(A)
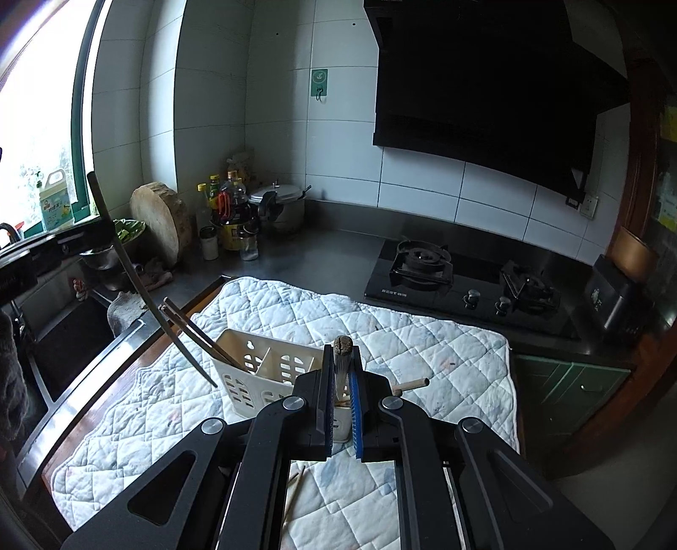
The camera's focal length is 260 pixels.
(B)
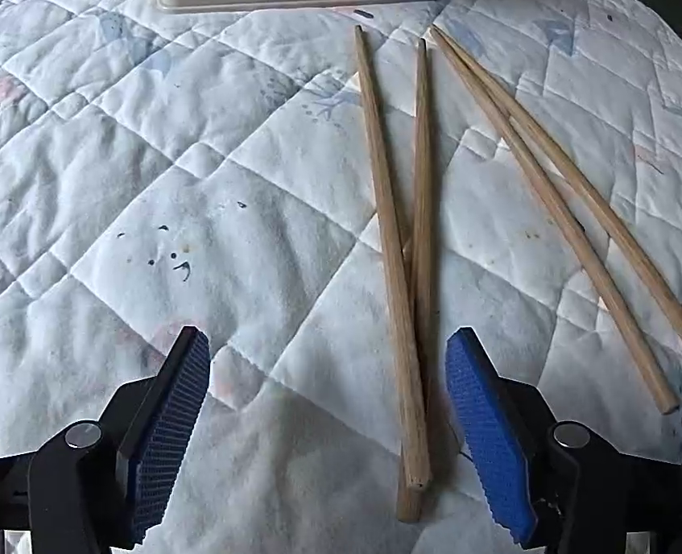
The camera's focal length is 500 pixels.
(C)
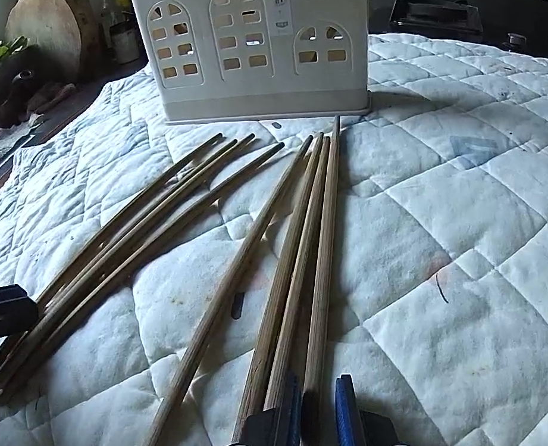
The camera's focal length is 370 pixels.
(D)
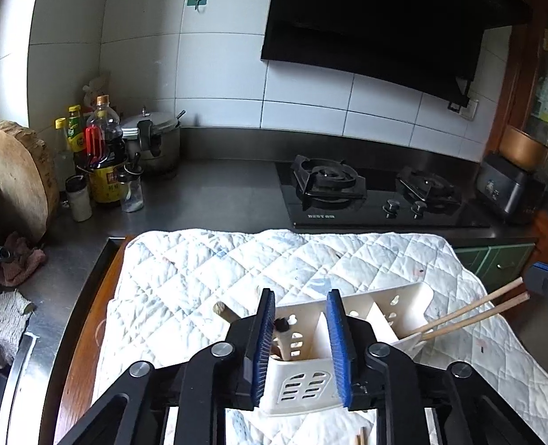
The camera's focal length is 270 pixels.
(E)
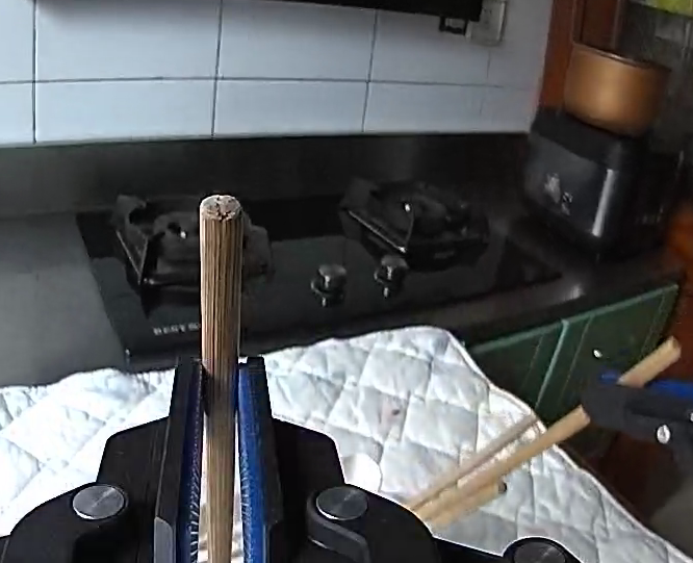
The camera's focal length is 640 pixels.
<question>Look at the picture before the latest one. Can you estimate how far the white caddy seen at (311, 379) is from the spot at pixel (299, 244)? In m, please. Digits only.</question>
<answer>0.350</answer>
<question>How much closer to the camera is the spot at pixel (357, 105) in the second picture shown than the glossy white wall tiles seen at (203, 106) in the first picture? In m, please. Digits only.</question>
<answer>0.507</answer>
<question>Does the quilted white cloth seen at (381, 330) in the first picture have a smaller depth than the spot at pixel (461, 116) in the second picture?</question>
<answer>Nope</answer>
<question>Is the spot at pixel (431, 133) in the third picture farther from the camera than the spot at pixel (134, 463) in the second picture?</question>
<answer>Yep</answer>
